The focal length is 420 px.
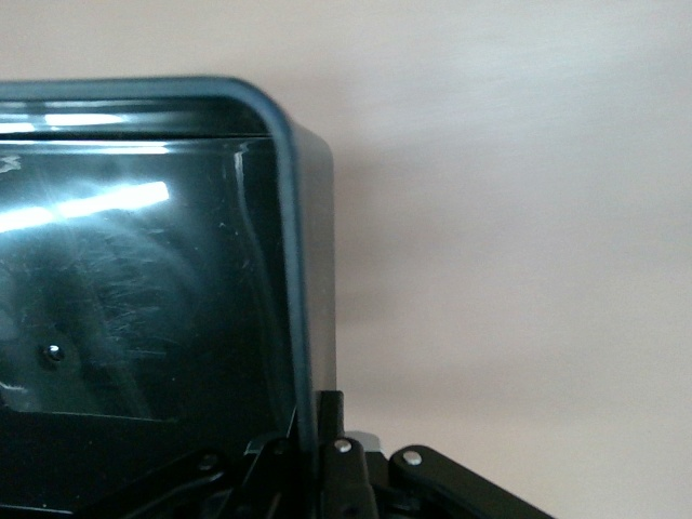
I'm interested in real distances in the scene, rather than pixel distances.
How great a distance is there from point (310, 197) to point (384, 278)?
0.755 feet

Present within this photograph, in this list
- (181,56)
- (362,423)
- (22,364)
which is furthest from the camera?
(362,423)

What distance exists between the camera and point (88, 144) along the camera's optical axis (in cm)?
21.8

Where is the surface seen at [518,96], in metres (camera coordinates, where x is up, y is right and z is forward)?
(0.110, 0.113, 0.277)

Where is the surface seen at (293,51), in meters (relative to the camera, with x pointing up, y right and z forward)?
(0.145, -0.038, 0.288)

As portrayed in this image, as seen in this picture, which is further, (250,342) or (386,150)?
(386,150)

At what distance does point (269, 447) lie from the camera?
0.118 m

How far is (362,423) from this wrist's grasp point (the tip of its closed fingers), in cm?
22.0

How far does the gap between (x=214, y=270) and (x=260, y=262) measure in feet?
0.095

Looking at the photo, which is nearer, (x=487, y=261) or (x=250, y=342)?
(x=250, y=342)

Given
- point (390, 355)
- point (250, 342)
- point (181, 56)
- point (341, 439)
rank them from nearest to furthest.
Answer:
point (341, 439) → point (250, 342) → point (181, 56) → point (390, 355)

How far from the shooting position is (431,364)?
34.2 cm

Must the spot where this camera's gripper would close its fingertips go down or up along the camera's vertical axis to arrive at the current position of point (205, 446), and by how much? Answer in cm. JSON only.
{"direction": "down", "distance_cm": 4.8}

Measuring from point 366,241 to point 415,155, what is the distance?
73mm

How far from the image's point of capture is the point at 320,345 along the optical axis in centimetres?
12.9

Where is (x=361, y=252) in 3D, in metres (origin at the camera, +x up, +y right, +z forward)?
(0.007, 0.010, 0.322)

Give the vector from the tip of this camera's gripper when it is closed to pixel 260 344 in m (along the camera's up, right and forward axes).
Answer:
(0.014, -0.038, 0.065)

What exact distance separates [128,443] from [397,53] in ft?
0.991

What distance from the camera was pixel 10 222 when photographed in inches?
8.92

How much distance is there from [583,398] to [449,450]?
0.118 m

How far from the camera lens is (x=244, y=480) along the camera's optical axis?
9.9cm

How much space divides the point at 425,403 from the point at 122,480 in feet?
0.743

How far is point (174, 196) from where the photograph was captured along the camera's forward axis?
219mm

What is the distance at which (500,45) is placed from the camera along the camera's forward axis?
27.0cm

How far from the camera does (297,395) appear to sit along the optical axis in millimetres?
120

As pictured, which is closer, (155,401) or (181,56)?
(155,401)

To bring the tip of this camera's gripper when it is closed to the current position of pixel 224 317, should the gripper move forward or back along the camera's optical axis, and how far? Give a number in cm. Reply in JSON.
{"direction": "forward", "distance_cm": 7.0}
